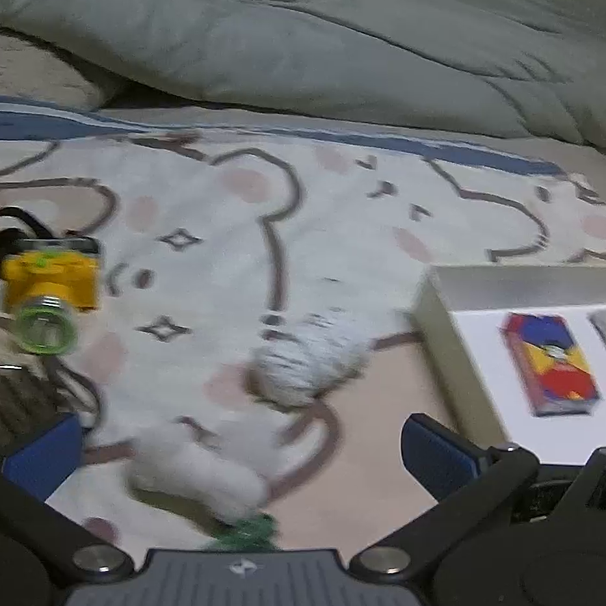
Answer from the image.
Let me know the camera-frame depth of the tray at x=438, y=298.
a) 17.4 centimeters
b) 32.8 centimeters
b
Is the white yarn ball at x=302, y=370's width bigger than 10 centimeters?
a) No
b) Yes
a
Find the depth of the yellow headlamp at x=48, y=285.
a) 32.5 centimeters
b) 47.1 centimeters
a
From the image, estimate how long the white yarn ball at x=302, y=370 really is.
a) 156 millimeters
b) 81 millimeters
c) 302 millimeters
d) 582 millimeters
b
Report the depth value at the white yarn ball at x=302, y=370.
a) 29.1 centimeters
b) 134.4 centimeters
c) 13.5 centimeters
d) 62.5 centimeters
a
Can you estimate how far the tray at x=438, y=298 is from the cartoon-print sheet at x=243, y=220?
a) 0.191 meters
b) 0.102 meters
a
